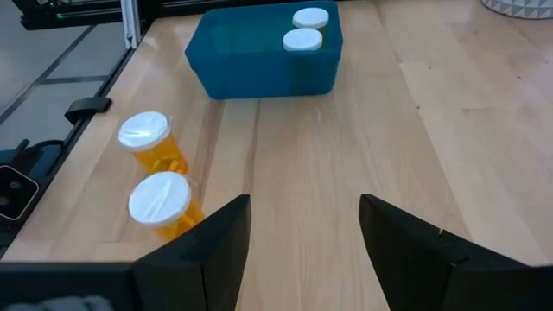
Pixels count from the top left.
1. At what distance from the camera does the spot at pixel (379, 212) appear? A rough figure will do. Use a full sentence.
In this image, the depth of the spot at pixel (379, 212) is roughly 3 inches.
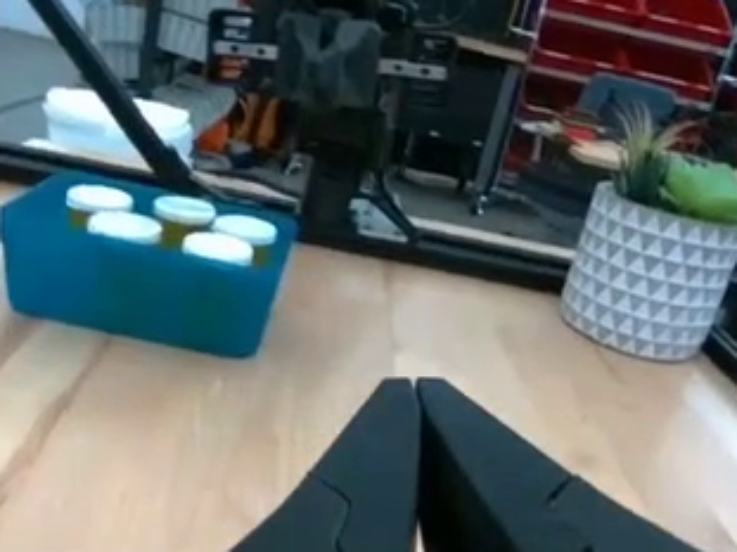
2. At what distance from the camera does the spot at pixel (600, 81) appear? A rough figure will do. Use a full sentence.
In this image, the depth of the spot at pixel (600, 81) is roughly 151 inches.
